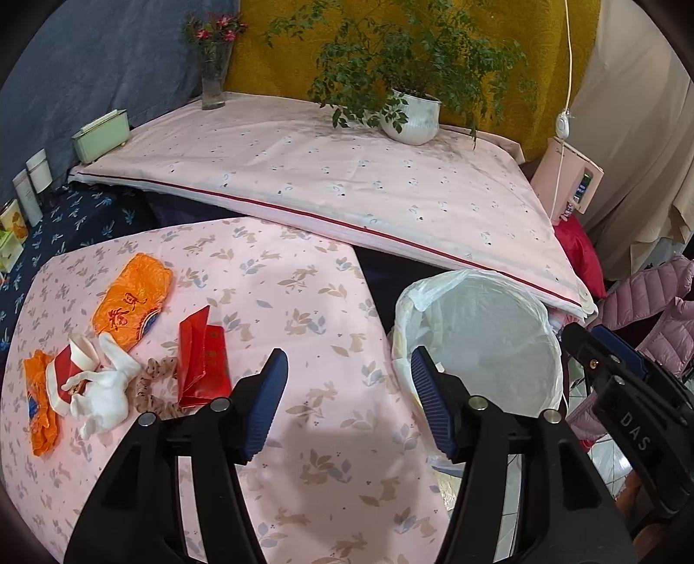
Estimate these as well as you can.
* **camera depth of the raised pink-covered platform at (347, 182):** 43.4 cm.
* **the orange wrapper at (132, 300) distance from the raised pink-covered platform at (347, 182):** 37.5 cm.
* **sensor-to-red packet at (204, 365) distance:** 18.8 cm.
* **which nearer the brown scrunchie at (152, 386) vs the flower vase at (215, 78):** The brown scrunchie.
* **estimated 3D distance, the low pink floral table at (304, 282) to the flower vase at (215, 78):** 96.7 cm.
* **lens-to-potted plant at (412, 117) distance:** 55.6 cm.
